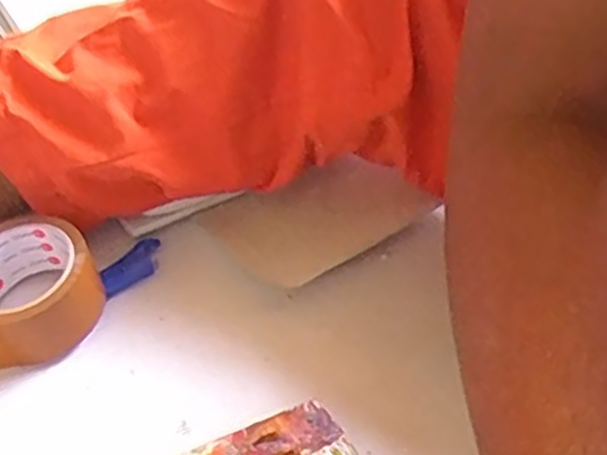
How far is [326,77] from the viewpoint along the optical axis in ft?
1.660

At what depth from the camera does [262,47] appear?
0.514m

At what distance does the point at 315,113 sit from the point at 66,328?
22.1 cm

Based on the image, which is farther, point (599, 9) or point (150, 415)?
point (150, 415)

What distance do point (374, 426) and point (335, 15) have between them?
0.265 metres

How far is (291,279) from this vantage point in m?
0.558

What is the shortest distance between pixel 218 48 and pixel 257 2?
0.129 feet

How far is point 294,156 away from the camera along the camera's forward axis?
1.793ft

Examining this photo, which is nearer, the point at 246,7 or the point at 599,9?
the point at 599,9

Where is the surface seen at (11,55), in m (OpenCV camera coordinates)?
(-0.212, -0.125, 0.531)

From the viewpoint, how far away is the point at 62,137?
1.649ft

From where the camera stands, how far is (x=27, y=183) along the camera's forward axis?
52.7 cm

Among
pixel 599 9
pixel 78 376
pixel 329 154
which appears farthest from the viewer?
pixel 329 154

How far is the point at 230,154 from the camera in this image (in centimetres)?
54.0

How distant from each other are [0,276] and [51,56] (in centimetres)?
16.4

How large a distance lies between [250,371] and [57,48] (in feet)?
0.886

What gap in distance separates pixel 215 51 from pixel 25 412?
274mm

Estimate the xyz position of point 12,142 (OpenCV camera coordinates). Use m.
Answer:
(-0.204, -0.060, 0.511)

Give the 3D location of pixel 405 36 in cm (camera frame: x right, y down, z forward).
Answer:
(6.3, -12.1, 49.3)

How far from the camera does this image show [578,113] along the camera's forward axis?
0.321 meters

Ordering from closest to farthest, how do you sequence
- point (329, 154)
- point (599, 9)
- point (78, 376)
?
point (599, 9), point (78, 376), point (329, 154)

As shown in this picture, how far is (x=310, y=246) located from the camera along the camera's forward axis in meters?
0.575

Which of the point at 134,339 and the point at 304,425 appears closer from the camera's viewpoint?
the point at 304,425
